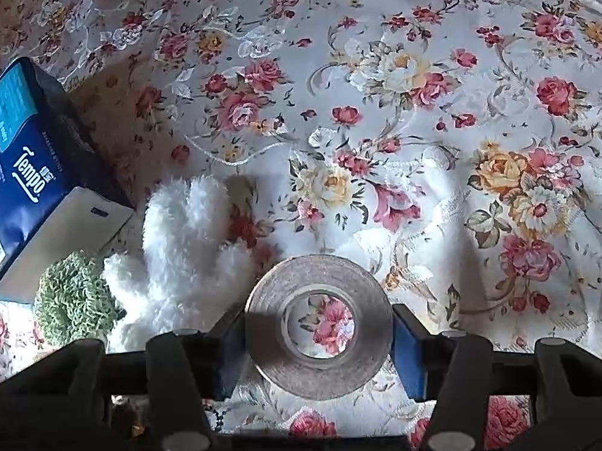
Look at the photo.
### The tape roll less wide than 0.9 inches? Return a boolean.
false

